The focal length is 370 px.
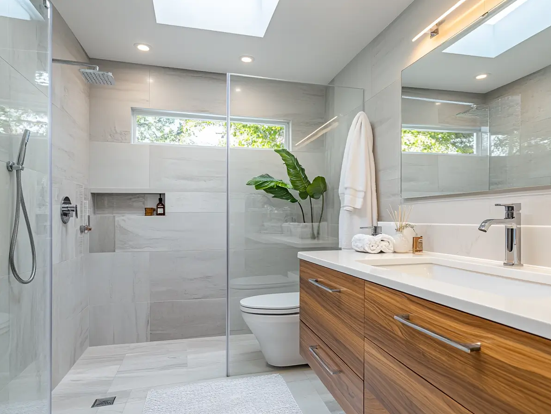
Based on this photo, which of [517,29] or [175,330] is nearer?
[517,29]

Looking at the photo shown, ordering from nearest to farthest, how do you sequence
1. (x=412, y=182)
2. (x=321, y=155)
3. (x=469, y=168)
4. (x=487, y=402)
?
(x=487, y=402) → (x=469, y=168) → (x=412, y=182) → (x=321, y=155)

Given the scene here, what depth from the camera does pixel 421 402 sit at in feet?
3.11

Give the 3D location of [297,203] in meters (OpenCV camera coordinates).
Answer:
(0.15, -0.02, 2.45)

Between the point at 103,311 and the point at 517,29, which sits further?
the point at 103,311

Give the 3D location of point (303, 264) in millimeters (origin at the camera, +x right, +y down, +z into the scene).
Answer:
(153, 309, 1980)

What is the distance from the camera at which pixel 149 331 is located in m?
3.15

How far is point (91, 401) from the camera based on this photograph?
2.16 meters

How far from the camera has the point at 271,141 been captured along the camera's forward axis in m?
2.44

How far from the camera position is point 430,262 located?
1684 millimetres

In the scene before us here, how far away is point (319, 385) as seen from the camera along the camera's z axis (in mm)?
2271

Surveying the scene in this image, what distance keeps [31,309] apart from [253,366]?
1455 millimetres

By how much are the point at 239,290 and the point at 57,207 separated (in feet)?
4.10

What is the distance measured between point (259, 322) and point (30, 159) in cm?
151

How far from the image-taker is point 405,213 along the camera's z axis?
217 centimetres

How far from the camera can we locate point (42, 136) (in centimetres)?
159

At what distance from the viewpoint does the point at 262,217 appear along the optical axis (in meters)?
2.45

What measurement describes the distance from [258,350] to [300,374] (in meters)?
0.32

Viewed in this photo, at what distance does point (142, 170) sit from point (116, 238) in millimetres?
597

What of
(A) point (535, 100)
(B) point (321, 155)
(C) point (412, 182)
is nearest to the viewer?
(A) point (535, 100)

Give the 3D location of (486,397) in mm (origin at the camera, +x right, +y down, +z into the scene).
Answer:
(433, 390, 743)

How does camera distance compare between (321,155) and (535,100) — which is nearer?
(535,100)

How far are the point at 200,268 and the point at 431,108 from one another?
2.25 metres
